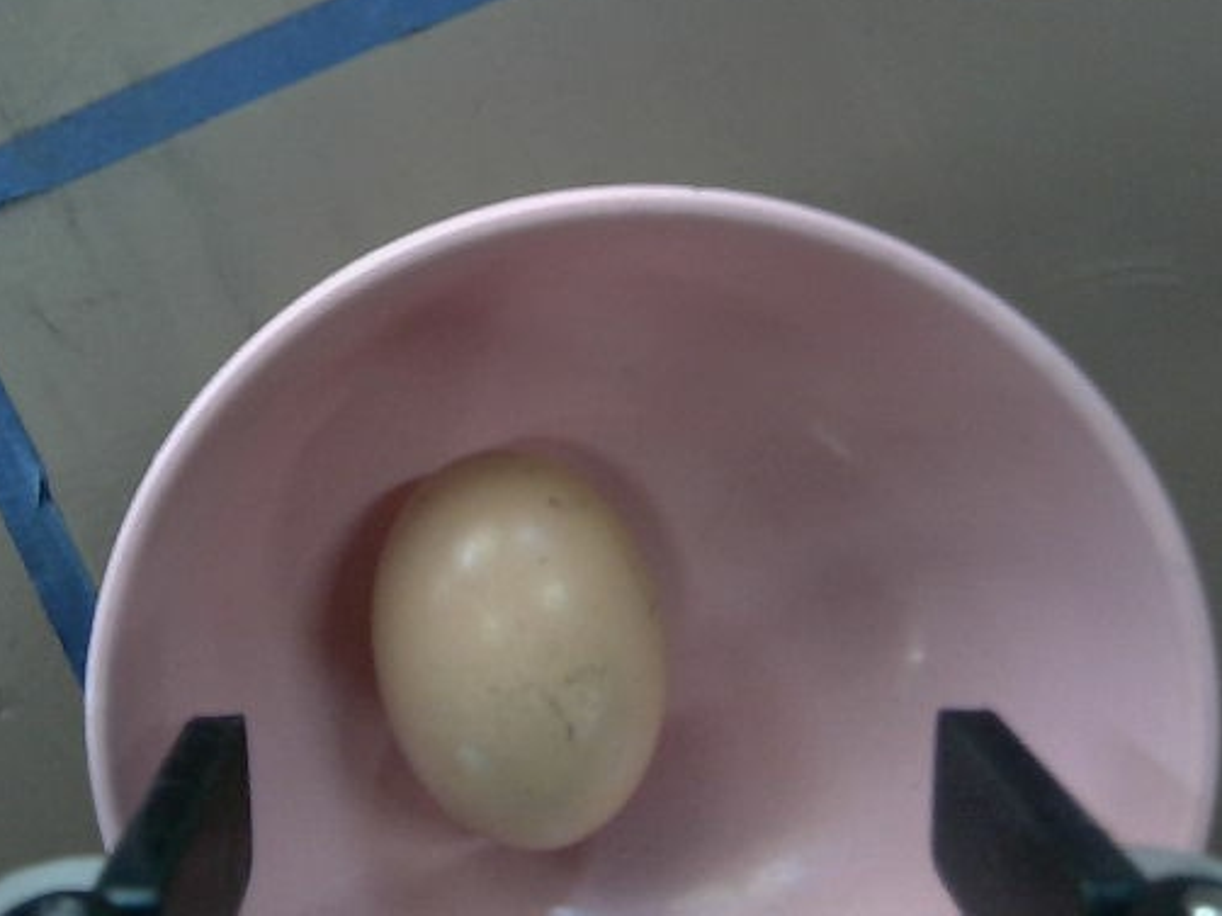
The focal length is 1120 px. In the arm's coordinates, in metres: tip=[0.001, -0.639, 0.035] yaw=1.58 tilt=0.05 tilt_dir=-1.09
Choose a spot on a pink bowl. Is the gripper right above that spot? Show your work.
Pink bowl: at (880, 477)
Where the gripper would land: (584, 740)
Offset right in the image ≈ 0.043 m
Offset up in the image ≈ 0.036 m
Image right, in the arm's axes = (cos(yaw), sin(yaw)) = (cos(1.58), sin(1.58)) = (-0.009, 1.000)
Image up, in the arm's axes = (-sin(yaw), cos(yaw)) = (-1.000, -0.009)
Move = offset right * image right + offset up * image up = 0.043 * (-0.009, 1.000) + 0.036 * (-1.000, -0.009) = (-0.036, 0.043) m
Goal = tip + move = (0.001, -0.639) + (-0.036, 0.043) = (-0.035, -0.596) m
Distance to move = sqrt((-0.036)^2 + 0.043^2) = 0.056 m
Lined up (within 0.02 m)? 0.056 >= 0.02, so no
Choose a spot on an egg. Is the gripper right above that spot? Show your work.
Egg: at (516, 647)
Where the gripper would land: (584, 740)
Offset right in the image ≈ -0.009 m
Offset up in the image ≈ 0.014 m
Image right, in the arm's axes = (cos(yaw), sin(yaw)) = (cos(1.58), sin(1.58)) = (-0.009, 1.000)
Image up, in the arm's axes = (-sin(yaw), cos(yaw)) = (-1.000, -0.009)
Move = offset right * image right + offset up * image up = -0.009 * (-0.009, 1.000) + 0.014 * (-1.000, -0.009) = (-0.014, -0.009) m
Goal = tip + move = (0.001, -0.639) + (-0.014, -0.009) = (-0.013, -0.648) m
Distance to move = sqrt((-0.014)^2 + (-0.009)^2) = 0.017 m
Lined up (within 0.02 m)? 0.017 < 0.02, so yes
